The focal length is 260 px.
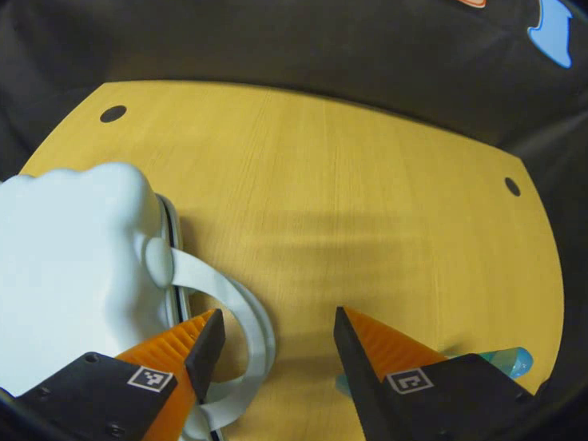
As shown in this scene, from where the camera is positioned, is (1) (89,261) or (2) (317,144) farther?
(2) (317,144)

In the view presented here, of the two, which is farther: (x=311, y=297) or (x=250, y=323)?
(x=311, y=297)

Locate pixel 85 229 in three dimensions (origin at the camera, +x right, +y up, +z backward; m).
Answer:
(-0.135, -0.009, -0.126)

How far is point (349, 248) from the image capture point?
293 millimetres

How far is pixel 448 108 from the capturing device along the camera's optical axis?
1.311 ft

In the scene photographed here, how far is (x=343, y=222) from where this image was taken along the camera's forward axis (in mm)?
309

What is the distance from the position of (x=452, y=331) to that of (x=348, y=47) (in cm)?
49.7

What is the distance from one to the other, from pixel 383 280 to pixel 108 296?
10.57 inches

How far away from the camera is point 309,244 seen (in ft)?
0.945

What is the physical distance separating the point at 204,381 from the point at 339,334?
0.270ft

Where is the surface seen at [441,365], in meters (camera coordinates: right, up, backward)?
(0.059, -0.066, -0.074)

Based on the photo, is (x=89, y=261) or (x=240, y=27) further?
(x=240, y=27)

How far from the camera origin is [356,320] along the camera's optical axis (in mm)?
132

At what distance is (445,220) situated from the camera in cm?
33.8

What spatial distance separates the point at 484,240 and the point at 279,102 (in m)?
0.444

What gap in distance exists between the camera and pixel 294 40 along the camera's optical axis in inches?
12.48

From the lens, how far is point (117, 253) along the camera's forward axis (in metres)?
0.128

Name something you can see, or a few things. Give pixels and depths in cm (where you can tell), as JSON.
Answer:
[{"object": "pale blue-white suitcase", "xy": [53, 276]}, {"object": "wooden table", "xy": [348, 196], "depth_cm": 33.1}, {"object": "teal bottle", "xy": [512, 361]}]
